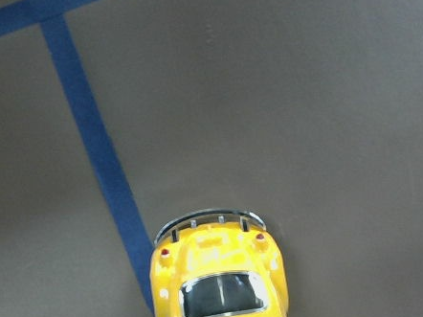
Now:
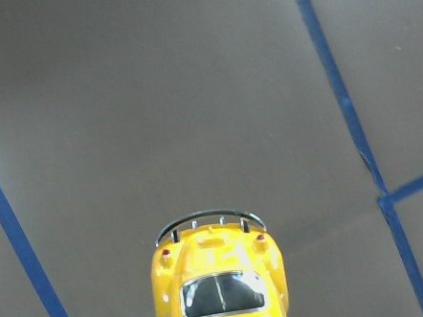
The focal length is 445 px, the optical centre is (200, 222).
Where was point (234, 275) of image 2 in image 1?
moved
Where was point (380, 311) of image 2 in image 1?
out of view
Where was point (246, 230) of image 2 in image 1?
moved
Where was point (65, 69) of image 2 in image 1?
[290, 117]
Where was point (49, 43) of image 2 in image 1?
[270, 76]
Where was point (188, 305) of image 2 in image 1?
moved
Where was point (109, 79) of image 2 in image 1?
[357, 137]
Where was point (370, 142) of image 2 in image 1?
out of view
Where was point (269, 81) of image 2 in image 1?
out of view
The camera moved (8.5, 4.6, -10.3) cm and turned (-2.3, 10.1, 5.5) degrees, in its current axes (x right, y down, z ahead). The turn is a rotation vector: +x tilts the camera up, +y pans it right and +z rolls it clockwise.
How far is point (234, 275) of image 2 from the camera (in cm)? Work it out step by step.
Match in image 1: it moved, so can't triangulate
Depth ≈ 14.3 cm
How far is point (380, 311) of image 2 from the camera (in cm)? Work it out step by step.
Match in image 1: out of view, so can't triangulate
Depth ≈ 33.4 cm
